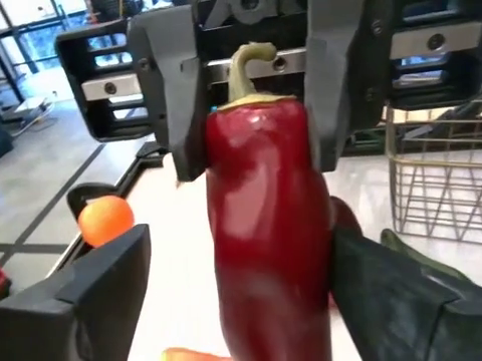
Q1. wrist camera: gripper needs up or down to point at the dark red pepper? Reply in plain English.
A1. To aim directly at the dark red pepper, the end effector must shift, in its own camera frame, up.

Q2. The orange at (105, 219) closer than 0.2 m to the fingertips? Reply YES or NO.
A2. NO

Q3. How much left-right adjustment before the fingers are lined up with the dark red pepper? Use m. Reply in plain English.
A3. The left-right offset of the dark red pepper with respect to the end effector is 0.008 m to the right.

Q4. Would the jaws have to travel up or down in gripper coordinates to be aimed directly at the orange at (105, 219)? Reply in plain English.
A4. To aim directly at the orange at (105, 219), the end effector must shift, in its own frame, down.

